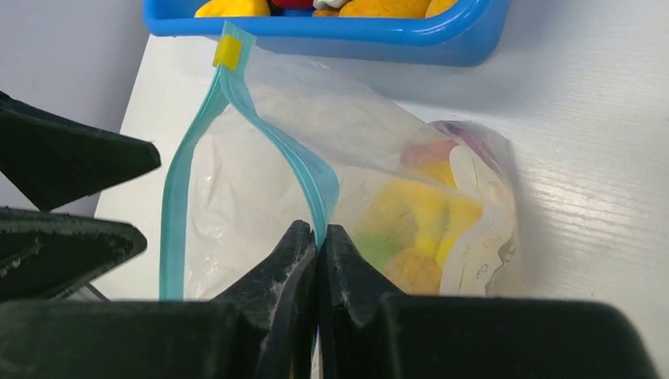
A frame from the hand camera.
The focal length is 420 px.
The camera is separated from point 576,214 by 30.4 cm.
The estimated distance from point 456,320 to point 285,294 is 5.3 cm.
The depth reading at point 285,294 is 8.2 cm.
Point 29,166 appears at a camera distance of 21.4 cm.
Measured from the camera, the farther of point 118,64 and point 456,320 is point 118,64.
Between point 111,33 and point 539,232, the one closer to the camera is point 539,232.
